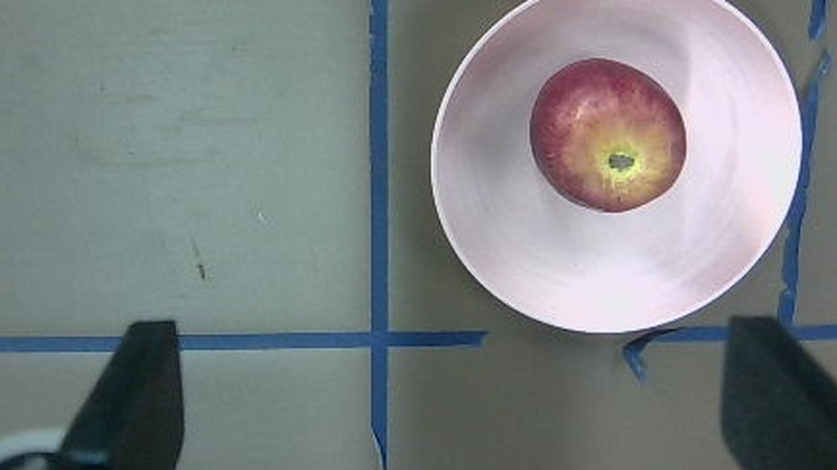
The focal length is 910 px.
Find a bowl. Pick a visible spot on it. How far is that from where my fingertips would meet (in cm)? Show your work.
Where the fingertips would meet: at (450, 340), depth ≈ 15.9 cm
Bowl: at (573, 267), depth ≈ 51.2 cm
Ahead = object depth − fingertip depth = 51.2 − 15.9 = 35.3 cm
Right of the fingertips ≈ 9.5 cm
Down from the fingertips ≈ 4.5 cm
Straight-line distance = √(ahead² + right² + down²) = √(35.3² + 9.5² + 4.5²) = 36.8 cm
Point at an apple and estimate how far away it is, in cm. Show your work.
Location: (607, 132)
Edges: (549, 78), (662, 192)
Size in the image = √((662 − 549)² + (192 − 78)²) = 161 px
Physical size ≈ 7.7 cm
Depth = focal length × physical size ÷ size in the image = 910 × 7.7 ÷ 161 = 43.5 cm
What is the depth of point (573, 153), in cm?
42.8
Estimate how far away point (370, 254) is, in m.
0.515
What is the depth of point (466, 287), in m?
0.521
